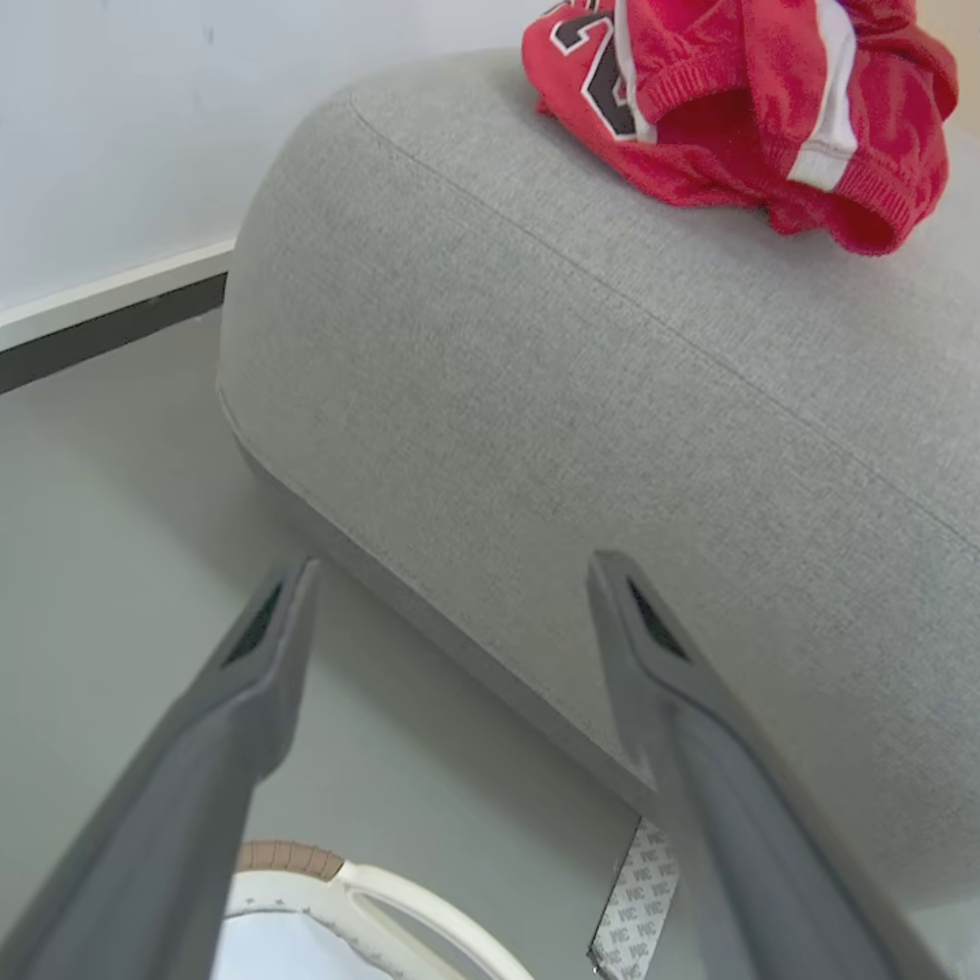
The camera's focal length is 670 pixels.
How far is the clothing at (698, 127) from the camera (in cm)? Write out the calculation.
Physical size ≈ 16.5 cm
Endpoints: (566, 127), (941, 127)
Size in pixels = 941 - 566 = 375 px
Depth = focal length × physical size / size in pixels = 670 × 16.5 / 375 = 29.5 cm
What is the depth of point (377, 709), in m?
0.49
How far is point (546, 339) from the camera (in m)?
0.31
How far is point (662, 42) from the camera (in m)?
0.28
